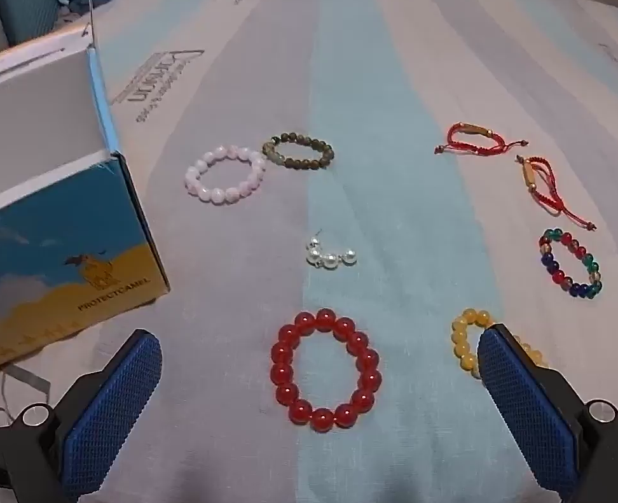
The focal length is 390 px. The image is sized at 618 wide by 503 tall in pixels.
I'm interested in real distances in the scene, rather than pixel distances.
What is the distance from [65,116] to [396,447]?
415 millimetres

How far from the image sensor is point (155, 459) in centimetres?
19.9

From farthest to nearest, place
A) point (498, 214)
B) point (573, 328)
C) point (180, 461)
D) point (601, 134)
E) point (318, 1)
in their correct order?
point (318, 1)
point (601, 134)
point (498, 214)
point (573, 328)
point (180, 461)

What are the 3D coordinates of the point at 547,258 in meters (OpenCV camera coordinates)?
(0.196, 0.008, 0.279)

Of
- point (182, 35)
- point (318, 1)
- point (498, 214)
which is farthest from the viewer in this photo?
point (318, 1)

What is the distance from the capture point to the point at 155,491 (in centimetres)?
18.9

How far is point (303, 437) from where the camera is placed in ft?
0.691

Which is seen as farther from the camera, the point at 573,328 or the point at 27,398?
the point at 573,328

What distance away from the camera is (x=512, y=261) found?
0.283 metres

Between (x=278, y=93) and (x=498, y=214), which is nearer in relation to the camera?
(x=498, y=214)

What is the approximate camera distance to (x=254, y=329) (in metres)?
0.252

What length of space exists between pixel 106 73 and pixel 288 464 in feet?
2.054

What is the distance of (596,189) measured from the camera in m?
0.337

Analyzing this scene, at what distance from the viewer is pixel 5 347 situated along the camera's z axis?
0.209m

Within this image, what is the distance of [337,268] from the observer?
0.284 metres

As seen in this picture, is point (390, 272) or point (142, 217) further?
point (390, 272)

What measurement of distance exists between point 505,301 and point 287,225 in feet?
0.581

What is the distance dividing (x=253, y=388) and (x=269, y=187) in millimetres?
175

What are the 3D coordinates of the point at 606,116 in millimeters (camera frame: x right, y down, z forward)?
(466, -203, 455)

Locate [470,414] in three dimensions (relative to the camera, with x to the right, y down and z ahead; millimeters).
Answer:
(98, 102, 212)

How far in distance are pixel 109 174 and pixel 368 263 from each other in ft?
0.613

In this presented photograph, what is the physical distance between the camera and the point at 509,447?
19.6cm

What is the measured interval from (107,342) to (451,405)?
22.8cm
